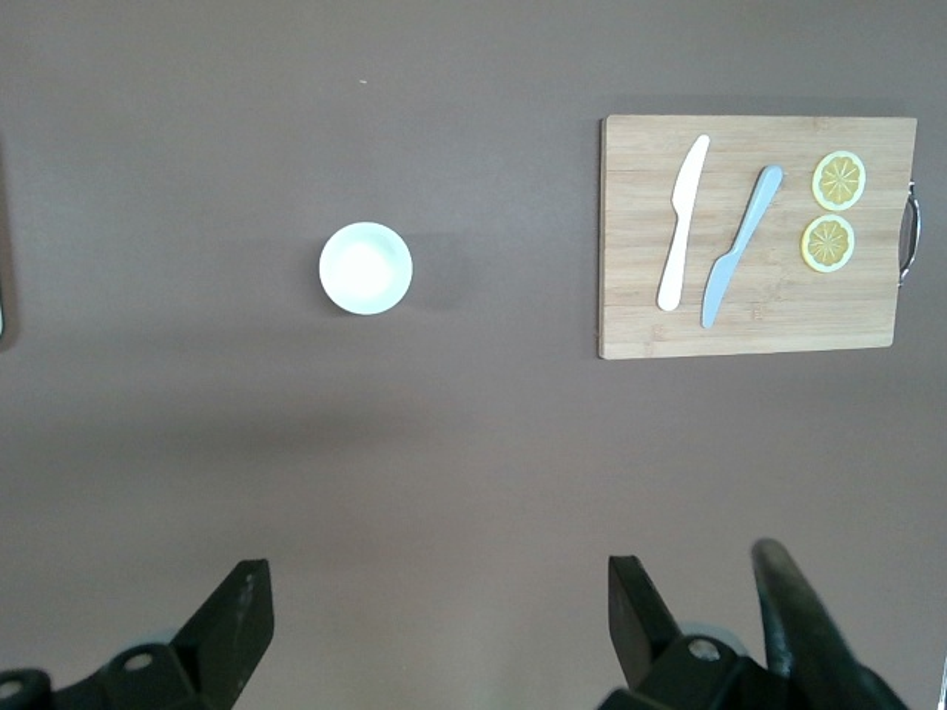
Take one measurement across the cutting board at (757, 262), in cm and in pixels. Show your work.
True size ≈ 23.7 cm
Edge pixels: (757, 117), (757, 352)
Apparent size = 352 - 117 = 235 px
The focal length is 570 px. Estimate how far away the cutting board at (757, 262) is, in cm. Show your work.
Depth = focal length × true size / apparent size = 570 × 23.7 / 235 = 57.5 cm
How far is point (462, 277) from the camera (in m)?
0.57
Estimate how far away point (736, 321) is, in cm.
59.6
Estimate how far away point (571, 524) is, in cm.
62.6
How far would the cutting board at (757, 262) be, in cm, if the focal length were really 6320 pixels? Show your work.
Depth = focal length × true size / apparent size = 6320 × 23.7 / 235 = 637.4 cm
